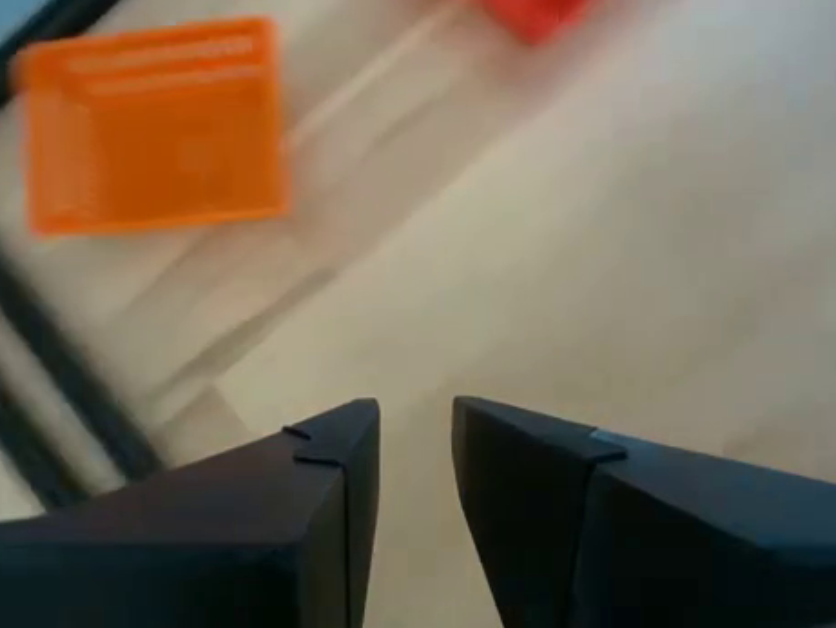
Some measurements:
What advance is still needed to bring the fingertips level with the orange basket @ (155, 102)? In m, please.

0.305 m.

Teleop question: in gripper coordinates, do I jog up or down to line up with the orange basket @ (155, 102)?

Up.

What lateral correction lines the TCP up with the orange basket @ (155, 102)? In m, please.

Left 0.139 m.

